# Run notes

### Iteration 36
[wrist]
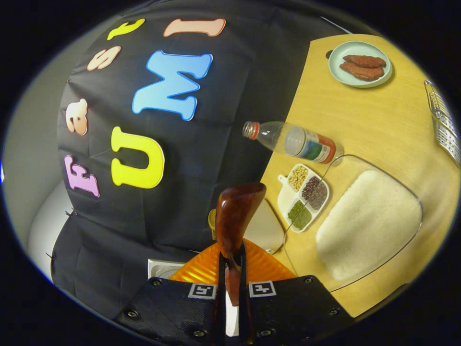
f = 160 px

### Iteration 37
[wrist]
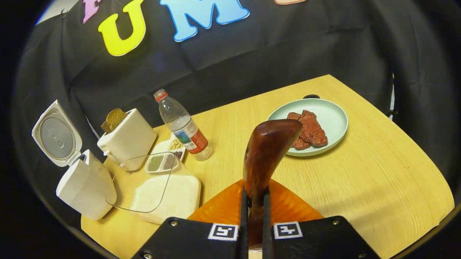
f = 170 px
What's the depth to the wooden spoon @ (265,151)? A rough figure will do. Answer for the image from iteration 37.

Around 86 millimeters.

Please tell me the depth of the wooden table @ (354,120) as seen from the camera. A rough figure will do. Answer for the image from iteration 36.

Somewhere near 229 millimeters.

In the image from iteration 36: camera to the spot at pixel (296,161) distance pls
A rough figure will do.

Depth: 421 millimeters.

